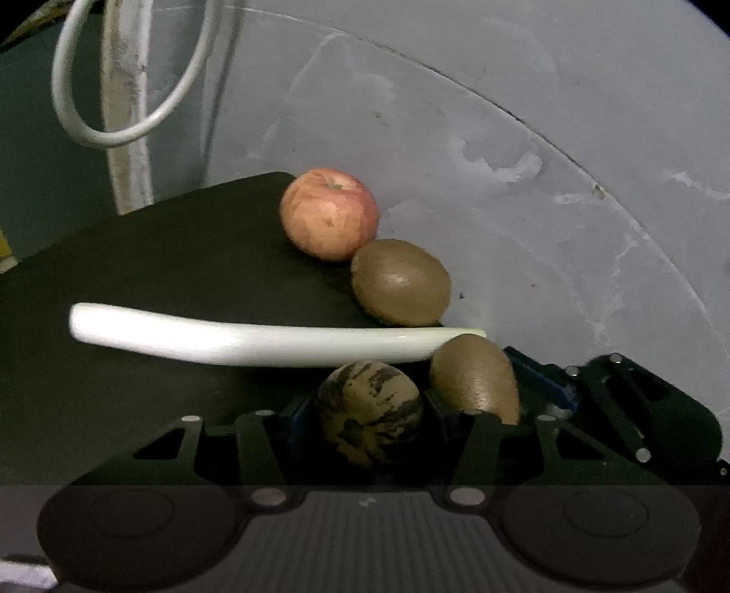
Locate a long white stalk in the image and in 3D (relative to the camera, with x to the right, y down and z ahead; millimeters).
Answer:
[227, 336], at (-58, 9, 130)

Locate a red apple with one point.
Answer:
(328,213)

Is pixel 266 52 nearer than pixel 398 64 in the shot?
No

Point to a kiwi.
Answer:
(473, 378)

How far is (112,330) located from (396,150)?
21.8 centimetres

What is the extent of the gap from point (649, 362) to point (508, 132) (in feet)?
0.547

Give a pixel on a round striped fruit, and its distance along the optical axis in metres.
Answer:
(370,400), 0.112 metres

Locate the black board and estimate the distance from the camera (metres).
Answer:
(159, 255), 0.177 metres

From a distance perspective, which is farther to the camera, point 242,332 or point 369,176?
point 369,176

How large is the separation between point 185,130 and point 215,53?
0.157 metres

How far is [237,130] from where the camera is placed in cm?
37.8

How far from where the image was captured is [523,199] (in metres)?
0.181

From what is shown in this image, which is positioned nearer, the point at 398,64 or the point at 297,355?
the point at 297,355

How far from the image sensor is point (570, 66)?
12.1cm

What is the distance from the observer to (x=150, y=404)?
0.429 ft

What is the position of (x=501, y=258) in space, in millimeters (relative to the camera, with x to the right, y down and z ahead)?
(88, -38, 210)

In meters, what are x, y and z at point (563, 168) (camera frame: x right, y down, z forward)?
(0.110, -0.084, 0.154)

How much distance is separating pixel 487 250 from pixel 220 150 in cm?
42.7

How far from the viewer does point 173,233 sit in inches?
7.50

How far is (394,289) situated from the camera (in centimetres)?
17.3

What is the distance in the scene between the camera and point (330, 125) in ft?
0.869

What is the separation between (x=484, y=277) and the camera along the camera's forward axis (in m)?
0.224
